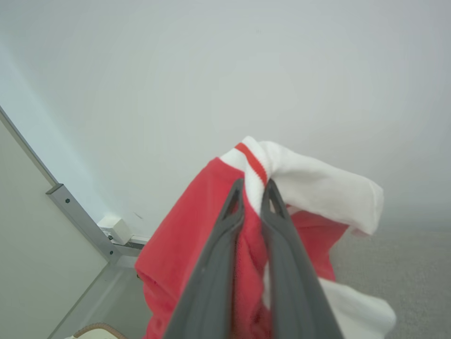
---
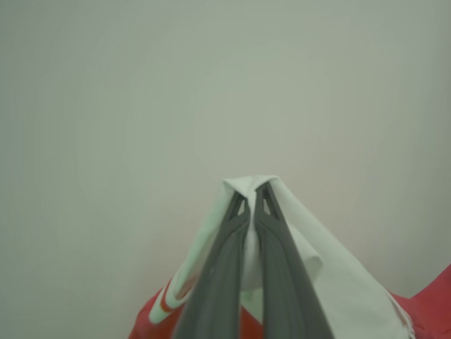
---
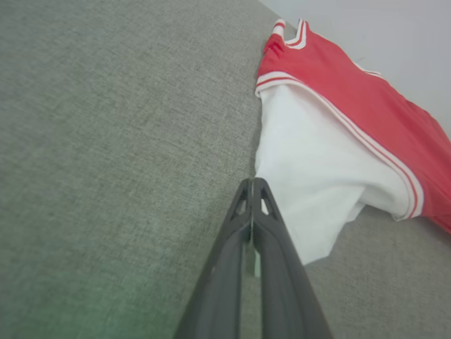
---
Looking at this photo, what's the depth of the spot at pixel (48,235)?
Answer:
Approx. 8.3 centimetres
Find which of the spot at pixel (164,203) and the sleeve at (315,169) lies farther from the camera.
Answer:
The sleeve at (315,169)
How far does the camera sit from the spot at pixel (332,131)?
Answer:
Approx. 15.2 centimetres
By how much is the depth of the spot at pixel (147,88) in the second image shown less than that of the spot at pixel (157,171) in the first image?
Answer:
31.5 centimetres
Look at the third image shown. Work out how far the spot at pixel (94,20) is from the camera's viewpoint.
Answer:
Approx. 13.4 centimetres
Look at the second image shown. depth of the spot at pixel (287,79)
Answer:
Approx. 33.0 centimetres
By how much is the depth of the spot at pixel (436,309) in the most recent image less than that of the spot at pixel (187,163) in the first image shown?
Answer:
41.2 centimetres
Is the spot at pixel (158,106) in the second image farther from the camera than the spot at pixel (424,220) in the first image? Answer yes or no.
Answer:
No
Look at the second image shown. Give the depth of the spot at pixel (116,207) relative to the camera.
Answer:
Approx. 24.5 centimetres
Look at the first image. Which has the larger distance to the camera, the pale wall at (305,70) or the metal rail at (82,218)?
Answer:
The metal rail
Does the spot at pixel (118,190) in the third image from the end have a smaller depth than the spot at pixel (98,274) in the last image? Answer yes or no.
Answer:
No
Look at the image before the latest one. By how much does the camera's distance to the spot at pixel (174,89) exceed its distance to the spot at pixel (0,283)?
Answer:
Approx. 8.4 centimetres
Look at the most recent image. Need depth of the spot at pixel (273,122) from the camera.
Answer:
Approx. 14.0 centimetres
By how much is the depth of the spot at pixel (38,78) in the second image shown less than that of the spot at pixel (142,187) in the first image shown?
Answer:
40.4 centimetres
